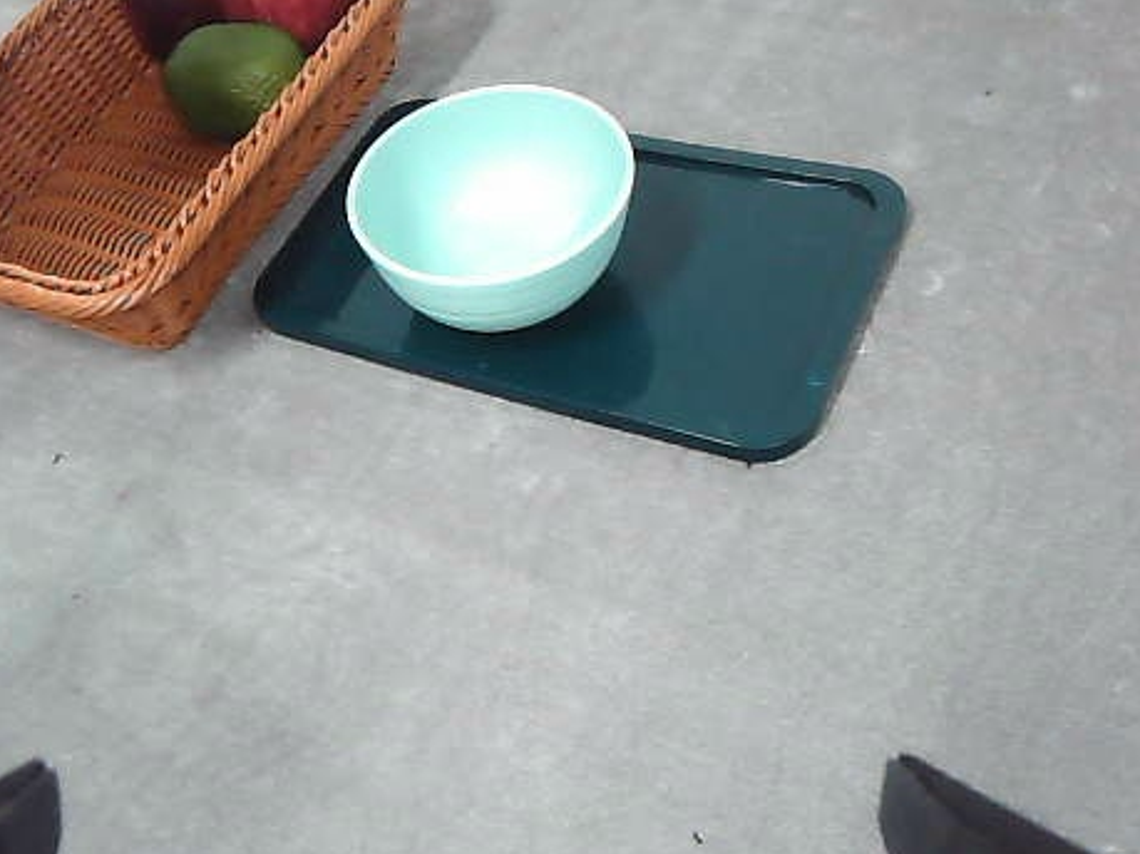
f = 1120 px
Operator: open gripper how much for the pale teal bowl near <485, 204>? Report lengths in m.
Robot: 0.117 metres.
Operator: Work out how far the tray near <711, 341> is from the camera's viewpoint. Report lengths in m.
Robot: 0.468 metres.
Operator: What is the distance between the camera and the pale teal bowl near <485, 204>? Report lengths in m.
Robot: 0.510 metres.
